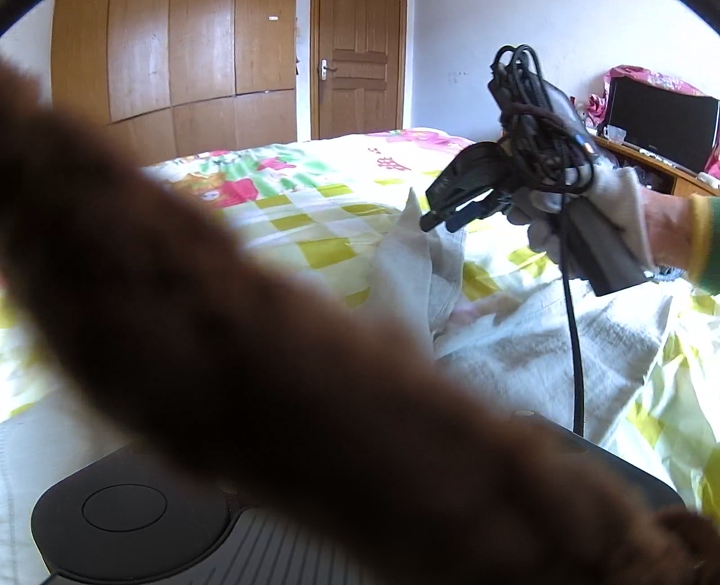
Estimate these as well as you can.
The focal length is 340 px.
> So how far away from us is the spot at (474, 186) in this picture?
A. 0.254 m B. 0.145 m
A
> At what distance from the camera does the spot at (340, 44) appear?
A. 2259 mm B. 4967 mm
A
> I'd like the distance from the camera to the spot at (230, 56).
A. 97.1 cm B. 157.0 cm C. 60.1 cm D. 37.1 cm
B
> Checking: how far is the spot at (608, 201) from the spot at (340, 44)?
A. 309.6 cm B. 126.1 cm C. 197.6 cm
A
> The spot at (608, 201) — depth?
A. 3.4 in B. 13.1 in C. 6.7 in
C
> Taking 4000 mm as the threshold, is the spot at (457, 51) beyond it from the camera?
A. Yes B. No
B
